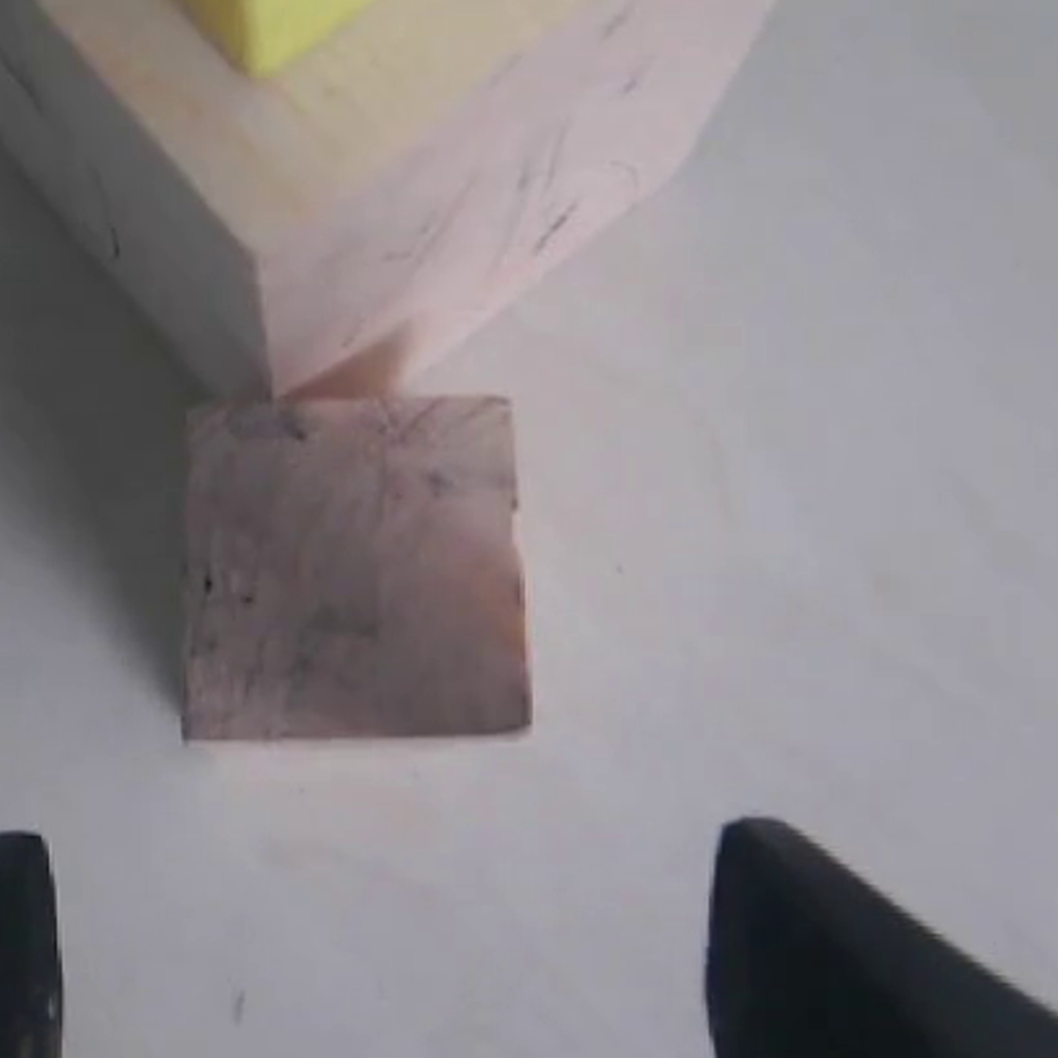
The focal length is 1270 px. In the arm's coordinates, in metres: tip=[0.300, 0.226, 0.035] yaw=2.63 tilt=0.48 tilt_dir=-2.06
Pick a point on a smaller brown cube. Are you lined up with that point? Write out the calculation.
Smaller brown cube: pixel (353, 588)
Going straight down, the gripper lands at: (375, 862)
Gap right in the picture ≈ -0.004 m
Gap up in the picture ≈ 0.033 m
Picture right, in the arm's axes = (cos(yaw), sin(yaw)) = (cos(2.63), sin(2.63)) = (-0.872, 0.490)
Picture up, in the arm's axes = (-sin(yaw), cos(yaw)) = (-0.490, -0.872)
Move = gap right * picture right + gap up * picture up = -0.004 * (-0.872, 0.490) + 0.033 * (-0.490, -0.872) = (-0.013, -0.031) m
Goal = tip + move = (0.300, 0.226) + (-0.013, -0.031) = (0.287, 0.195) m
Length of the move = sqrt((-0.013)^2 + (-0.031)^2) = 0.034 m
Lined up (within 0.02 m)? 0.034 >= 0.02, so no
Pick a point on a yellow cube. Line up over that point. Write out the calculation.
Yellow cube: pixel (259, 32)
Going straight down, the gripper lands at: (375, 862)
Gap right in the picture ≈ -0.013 m
Gap up in the picture ≈ 0.074 m
Picture right, in the arm's axes = (cos(yaw), sin(yaw)) = (cos(2.63), sin(2.63)) = (-0.872, 0.490)
Picture up, in the arm's axes = (-sin(yaw), cos(yaw)) = (-0.490, -0.872)
Move = gap right * picture right + gap up * picture up = -0.013 * (-0.872, 0.490) + 0.074 * (-0.490, -0.872) = (-0.025, -0.071) m
Goal = tip + move = (0.300, 0.226) + (-0.025, -0.071) = (0.275, 0.155) m
Length of the move = sqrt((-0.025)^2 + (-0.071)^2) = 0.075 m
Lined up already (within 0.02 m)? 0.075 >= 0.02, so no
